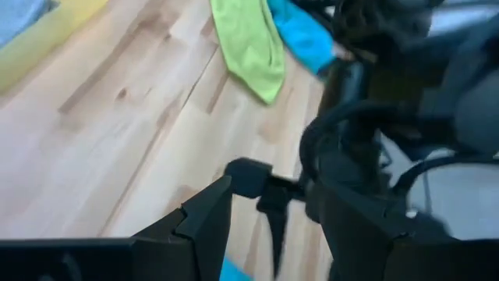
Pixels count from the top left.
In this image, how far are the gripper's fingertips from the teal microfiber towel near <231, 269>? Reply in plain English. From the end effector fingertips to the teal microfiber towel near <231, 269> it is 27.7cm.
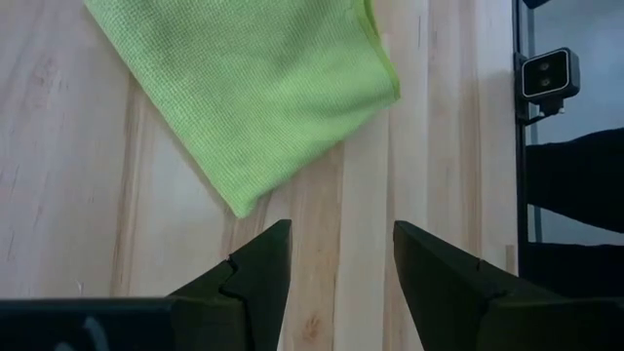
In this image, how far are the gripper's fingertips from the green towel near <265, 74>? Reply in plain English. From the end effector fingertips to the green towel near <265, 74> it is 13.7cm.
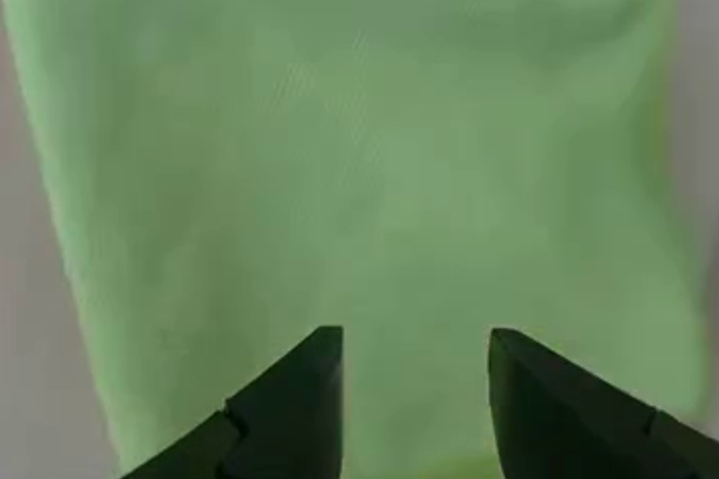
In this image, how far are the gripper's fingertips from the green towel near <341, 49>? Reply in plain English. From the end effector fingertips to the green towel near <341, 49> it is 7.4cm.
